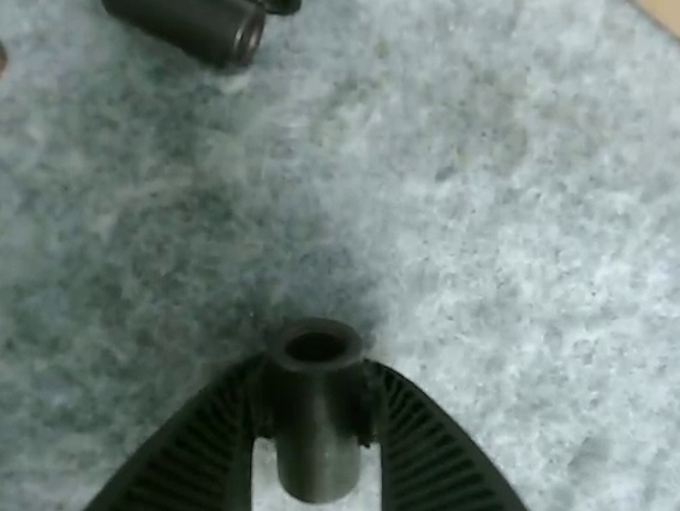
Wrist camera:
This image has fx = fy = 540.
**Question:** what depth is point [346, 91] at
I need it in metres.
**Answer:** approximately 0.137 m

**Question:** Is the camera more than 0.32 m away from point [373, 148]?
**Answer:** no

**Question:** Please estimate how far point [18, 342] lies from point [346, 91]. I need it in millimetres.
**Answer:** approximately 95 mm

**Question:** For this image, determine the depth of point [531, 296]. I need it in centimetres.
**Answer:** approximately 13.7 cm

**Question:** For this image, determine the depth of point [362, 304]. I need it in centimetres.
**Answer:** approximately 13.1 cm

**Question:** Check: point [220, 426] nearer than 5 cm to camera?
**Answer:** no

